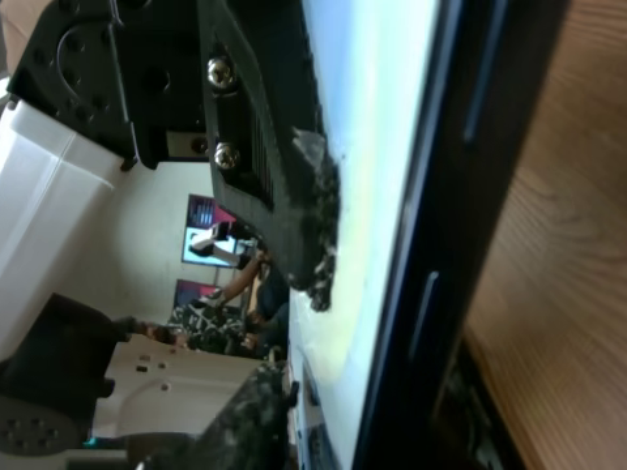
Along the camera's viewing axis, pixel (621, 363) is 30.5 cm out.
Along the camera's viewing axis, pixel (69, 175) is 20.5 cm out.
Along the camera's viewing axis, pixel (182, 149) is 13.1 cm out.
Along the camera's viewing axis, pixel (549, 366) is 37.2 cm out.
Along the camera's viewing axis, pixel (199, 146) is 13.2 cm out.
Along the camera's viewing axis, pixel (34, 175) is 20.6 cm out.
